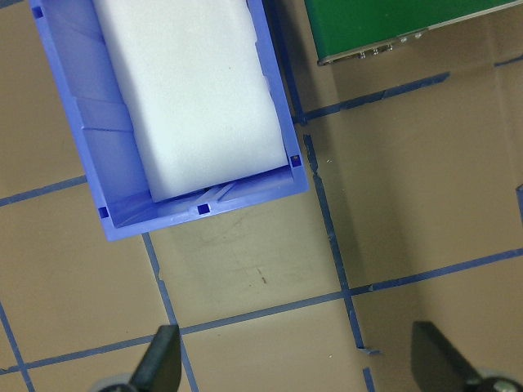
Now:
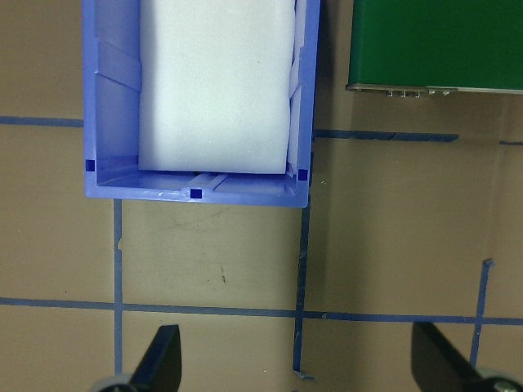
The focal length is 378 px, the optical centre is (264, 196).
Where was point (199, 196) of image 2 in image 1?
[207, 210]
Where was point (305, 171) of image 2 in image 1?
[296, 157]
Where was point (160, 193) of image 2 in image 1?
[172, 219]
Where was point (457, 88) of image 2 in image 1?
[427, 28]
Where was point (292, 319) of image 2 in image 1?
[341, 300]
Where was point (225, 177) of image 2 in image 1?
[232, 185]
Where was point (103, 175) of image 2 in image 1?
[119, 217]
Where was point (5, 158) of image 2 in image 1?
[39, 227]
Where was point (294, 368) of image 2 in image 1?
[358, 346]
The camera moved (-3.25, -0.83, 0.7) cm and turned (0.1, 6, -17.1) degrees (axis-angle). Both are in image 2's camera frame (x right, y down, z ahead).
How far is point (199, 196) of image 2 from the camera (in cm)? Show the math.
Same point in image 1: (207, 210)
Lens distortion: small
With the camera's turn undone = (207, 210) rotated by (-0.1, -6, 17.1) degrees = (165, 187)
Parallax in x = 165 - 199 = -34 px
Pixels from centre = 165 - 264 = -99 px
Depth = (focal length · move right - pixels from centre · move ahead) / parallax = (378 · (-3.25) - (-99) · 0.7) / (-34) = (-1228.5 - (-69.3)) / (-34) = -1159.2 / (-34) = 34.1 cm
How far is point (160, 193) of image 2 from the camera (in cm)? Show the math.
Same point in image 1: (172, 219)
Lens distortion: small
With the camera's turn undone = (172, 219) rotated by (-0.1, -6, 17.1) degrees = (126, 185)
Parallax in x = 126 - 160 = -34 px
Pixels from centre = 126 - 264 = -138 px
Depth = (focal length · move right - pixels from centre · move ahead) / parallax = (378 · (-3.25) - (-138) · 0.7) / (-34) = (-1228.5 - (-96.6)) / (-34) = -1131.9 / (-34) = 33.3 cm
